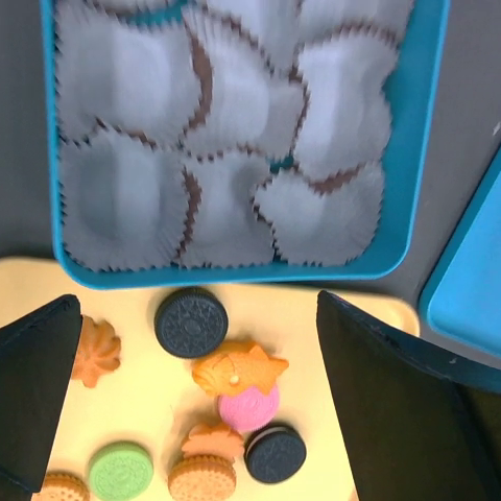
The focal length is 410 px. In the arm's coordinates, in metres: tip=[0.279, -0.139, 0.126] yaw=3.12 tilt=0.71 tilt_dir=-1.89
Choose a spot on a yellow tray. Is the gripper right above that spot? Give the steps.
Yellow tray: at (148, 404)
Where the gripper would land: (162, 257)
Gap right in the picture ≈ -0.008 m
Gap up in the picture ≈ -0.108 m
Picture right, in the arm's axes = (cos(yaw), sin(yaw)) = (cos(3.12), sin(3.12)) = (-1.000, 0.022)
Picture up, in the arm's axes = (-sin(yaw), cos(yaw)) = (-0.022, -1.000)
Move = gap right × picture right + gap up × picture up = -0.008 × (-1.000, 0.022) + (-0.108) × (-0.022, -1.000) = (0.010, 0.108) m
Goal = tip + move = (0.279, -0.139) + (0.010, 0.108) = (0.289, -0.031) m
Distance to move = √(0.010² + 0.108²) = 0.108 m
Lined up (within 0.02 m)? 0.108 ≥ 0.02, so no
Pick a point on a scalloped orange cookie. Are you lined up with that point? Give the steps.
Scalloped orange cookie: at (97, 359)
Where the gripper would land: (162, 257)
Gap right in the picture ≈ -0.039 m
Gap up in the picture ≈ -0.066 m
Picture right, in the arm's axes = (cos(yaw), sin(yaw)) = (cos(3.12), sin(3.12)) = (-1.000, 0.022)
Picture up, in the arm's axes = (-sin(yaw), cos(yaw)) = (-0.022, -1.000)
Move = gap right × picture right + gap up × picture up = -0.039 × (-1.000, 0.022) + (-0.066) × (-0.022, -1.000) = (0.040, 0.065) m
Goal = tip + move = (0.279, -0.139) + (0.040, 0.065) = (0.319, -0.074) m
Distance to move = √(0.040² + 0.065²) = 0.076 m
Lined up (within 0.02 m)? 0.076 ≥ 0.02, so no
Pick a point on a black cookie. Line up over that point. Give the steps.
Black cookie: at (190, 320)
Where the gripper would land: (162, 257)
Gap right in the picture ≈ 0.018 m
Gap up in the picture ≈ -0.044 m
Picture right, in the arm's axes = (cos(yaw), sin(yaw)) = (cos(3.12), sin(3.12)) = (-1.000, 0.022)
Picture up, in the arm's axes = (-sin(yaw), cos(yaw)) = (-0.022, -1.000)
Move = gap right × picture right + gap up × picture up = 0.018 × (-1.000, 0.022) + (-0.044) × (-0.022, -1.000) = (-0.017, 0.044) m
Goal = tip + move = (0.279, -0.139) + (-0.017, 0.044) = (0.262, -0.095) m
Distance to move = √((-0.017)² + 0.044²) = 0.047 m
Lined up already (within 0.02 m)? 0.047 ≥ 0.02, so no
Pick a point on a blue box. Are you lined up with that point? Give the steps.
Blue box: at (410, 88)
Where the gripper would land: (162, 257)
Gap right in the picture ≈ 0.132 m
Gap up in the picture ≈ 0.090 m
Picture right, in the arm's axes = (cos(yaw), sin(yaw)) = (cos(3.12), sin(3.12)) = (-1.000, 0.022)
Picture up, in the arm's axes = (-sin(yaw), cos(yaw)) = (-0.022, -1.000)
Move = gap right × picture right + gap up × picture up = 0.132 × (-1.000, 0.022) + 0.090 × (-0.022, -1.000) = (-0.134, -0.087) m
Goal = tip + move = (0.279, -0.139) + (-0.134, -0.087) = (0.145, -0.226) m
Distance to move = √((-0.134)² + (-0.087)²) = 0.160 m
Lined up (within 0.02 m)? 0.160 ≥ 0.02, so no
